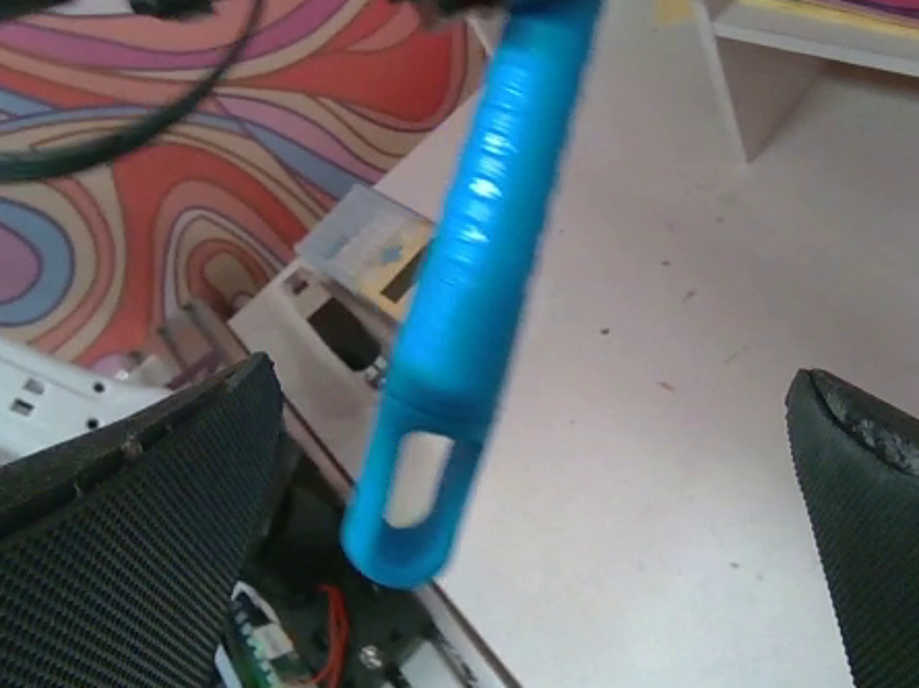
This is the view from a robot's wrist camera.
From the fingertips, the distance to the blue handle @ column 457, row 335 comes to 2 cm.
